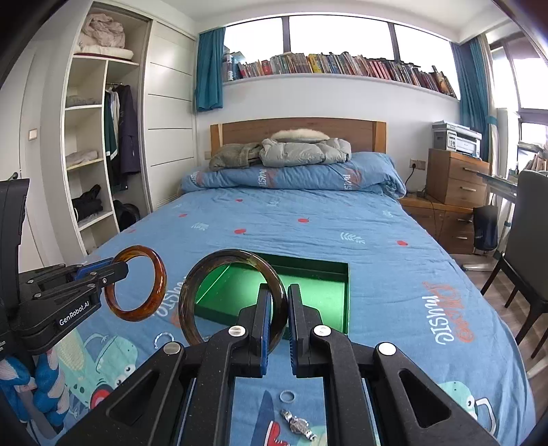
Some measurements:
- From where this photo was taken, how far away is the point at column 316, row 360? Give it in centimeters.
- 6.4 centimeters
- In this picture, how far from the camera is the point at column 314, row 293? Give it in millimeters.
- 440 millimeters
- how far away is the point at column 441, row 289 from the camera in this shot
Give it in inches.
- 15.7 inches
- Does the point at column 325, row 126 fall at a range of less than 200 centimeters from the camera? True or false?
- true
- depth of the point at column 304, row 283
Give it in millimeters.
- 472 millimeters
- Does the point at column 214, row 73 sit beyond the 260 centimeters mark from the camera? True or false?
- false
